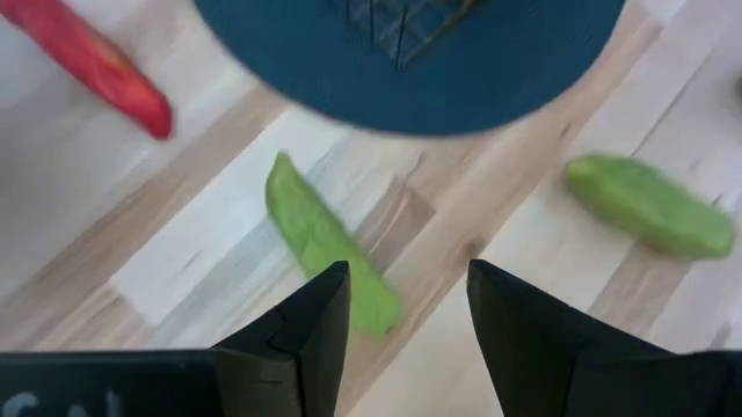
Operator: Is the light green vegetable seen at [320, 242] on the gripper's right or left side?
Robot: left
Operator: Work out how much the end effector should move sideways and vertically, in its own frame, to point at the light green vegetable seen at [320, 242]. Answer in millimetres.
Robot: left: 43, down: 38
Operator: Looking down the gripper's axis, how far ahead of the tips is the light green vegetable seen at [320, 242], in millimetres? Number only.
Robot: 109
